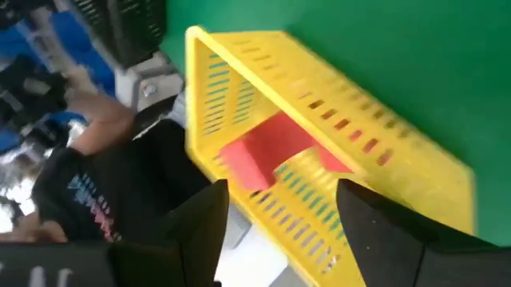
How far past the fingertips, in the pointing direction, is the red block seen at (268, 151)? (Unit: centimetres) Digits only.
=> 4.4
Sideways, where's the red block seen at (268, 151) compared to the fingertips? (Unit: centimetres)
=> left 0.4
